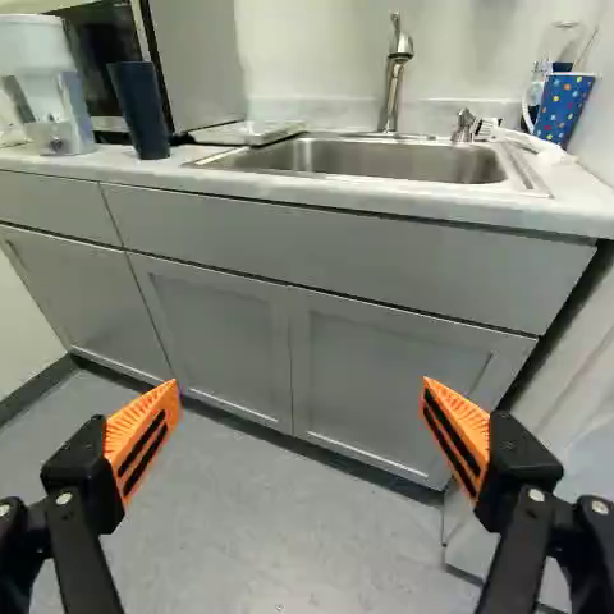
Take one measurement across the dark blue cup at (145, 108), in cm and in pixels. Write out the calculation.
Actual size: about 8.1 cm
Endpoints: (122, 114), (162, 104)
Size in the image = sqrt((162 - 122)^2 + (114 - 104)^2) = 41 px
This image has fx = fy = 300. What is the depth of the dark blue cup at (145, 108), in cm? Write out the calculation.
Depth = focal length * actual size / size in the image = 300 * 8.1 / 41 = 59.3 cm
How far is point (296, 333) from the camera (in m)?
0.700
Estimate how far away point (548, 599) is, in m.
0.570
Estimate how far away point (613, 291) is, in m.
0.381
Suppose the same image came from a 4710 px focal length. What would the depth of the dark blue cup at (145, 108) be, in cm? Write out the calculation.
Depth = focal length * actual size / size in the image = 4710 * 8.1 / 41 = 930.5 cm
